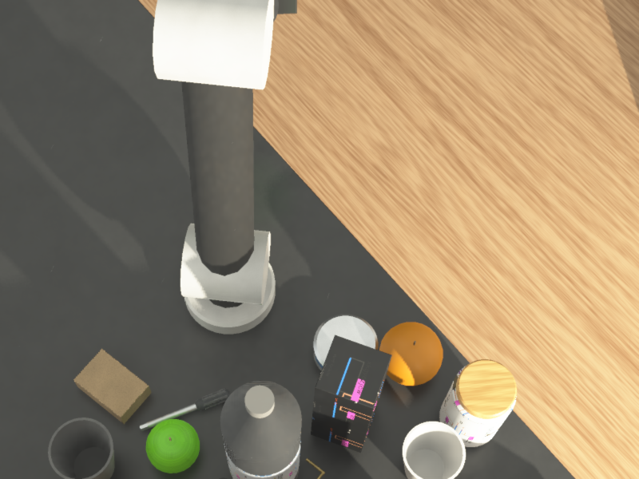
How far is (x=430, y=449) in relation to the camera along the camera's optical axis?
139.0 cm

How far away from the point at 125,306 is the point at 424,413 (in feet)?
1.39

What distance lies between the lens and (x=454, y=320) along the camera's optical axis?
2.12 m

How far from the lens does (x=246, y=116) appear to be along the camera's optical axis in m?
1.11

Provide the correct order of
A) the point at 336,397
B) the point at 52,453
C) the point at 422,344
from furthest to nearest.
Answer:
the point at 422,344 → the point at 52,453 → the point at 336,397

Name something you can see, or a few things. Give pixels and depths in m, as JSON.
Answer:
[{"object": "box", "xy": [113, 385], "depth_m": 1.383}, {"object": "jar", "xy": [479, 401], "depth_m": 1.274}]

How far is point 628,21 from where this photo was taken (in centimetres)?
242.4

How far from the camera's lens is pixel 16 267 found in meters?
1.48

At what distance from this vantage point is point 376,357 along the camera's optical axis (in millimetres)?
1221

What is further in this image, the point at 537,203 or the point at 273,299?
the point at 537,203

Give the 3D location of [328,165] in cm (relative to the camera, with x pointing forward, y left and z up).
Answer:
(225.0, -1.9, 15.4)

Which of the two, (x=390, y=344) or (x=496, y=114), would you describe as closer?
(x=390, y=344)

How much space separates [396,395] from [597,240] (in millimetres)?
924

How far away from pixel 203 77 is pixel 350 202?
1.21 metres

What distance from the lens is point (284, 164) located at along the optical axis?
1.56m

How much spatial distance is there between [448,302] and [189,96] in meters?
1.15

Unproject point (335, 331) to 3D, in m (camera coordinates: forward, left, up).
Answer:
(1.420, -0.020, -0.121)

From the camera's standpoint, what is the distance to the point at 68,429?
131.0 cm
